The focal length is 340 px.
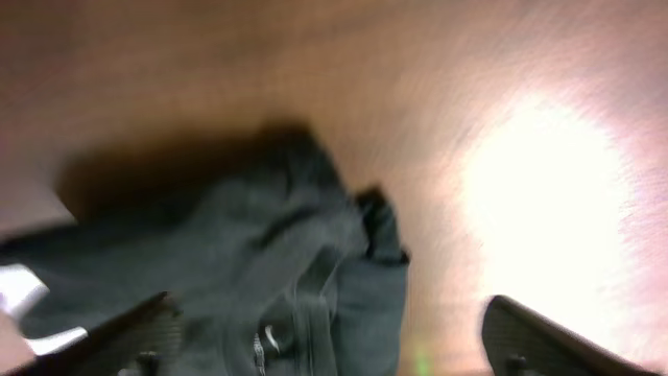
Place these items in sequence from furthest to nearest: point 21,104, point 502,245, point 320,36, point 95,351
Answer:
point 502,245 → point 21,104 → point 320,36 → point 95,351

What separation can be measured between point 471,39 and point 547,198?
0.345ft

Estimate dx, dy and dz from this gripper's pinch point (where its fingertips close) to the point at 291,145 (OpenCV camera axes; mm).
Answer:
(-21, -57, 86)

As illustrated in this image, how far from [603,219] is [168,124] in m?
0.255

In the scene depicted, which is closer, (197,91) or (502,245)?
(197,91)

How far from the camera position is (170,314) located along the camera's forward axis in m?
0.089

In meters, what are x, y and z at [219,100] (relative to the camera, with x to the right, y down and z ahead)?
(-0.056, -0.043, 0.170)

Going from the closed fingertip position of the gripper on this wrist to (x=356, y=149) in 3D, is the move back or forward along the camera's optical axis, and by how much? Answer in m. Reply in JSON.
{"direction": "forward", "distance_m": 0.087}

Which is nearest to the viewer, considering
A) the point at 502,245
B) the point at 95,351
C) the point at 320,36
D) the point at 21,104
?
the point at 95,351

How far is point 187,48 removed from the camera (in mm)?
157

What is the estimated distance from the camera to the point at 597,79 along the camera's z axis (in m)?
0.158

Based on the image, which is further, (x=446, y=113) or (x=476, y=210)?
(x=476, y=210)

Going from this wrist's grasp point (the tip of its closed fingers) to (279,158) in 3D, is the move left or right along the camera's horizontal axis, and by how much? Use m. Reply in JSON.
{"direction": "left", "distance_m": 0.028}

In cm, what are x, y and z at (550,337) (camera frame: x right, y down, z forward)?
(4.4, 3.0, 6.7)

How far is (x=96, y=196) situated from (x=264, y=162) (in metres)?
0.110

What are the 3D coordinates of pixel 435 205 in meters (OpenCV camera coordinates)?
(0.062, 0.011, 0.199)

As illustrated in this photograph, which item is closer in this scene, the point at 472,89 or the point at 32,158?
the point at 472,89

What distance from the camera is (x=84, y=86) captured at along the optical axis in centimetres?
16.9

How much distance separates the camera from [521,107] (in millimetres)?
166

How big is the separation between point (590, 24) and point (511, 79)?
0.119 feet

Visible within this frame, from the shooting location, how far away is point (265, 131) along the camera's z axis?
0.178 m

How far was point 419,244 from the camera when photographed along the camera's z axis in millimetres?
215

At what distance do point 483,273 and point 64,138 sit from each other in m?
0.267

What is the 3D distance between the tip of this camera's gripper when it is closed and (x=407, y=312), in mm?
176

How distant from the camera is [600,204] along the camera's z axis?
19.4 centimetres

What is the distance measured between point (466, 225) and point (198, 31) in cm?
17.8

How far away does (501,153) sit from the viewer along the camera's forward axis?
18.0 centimetres
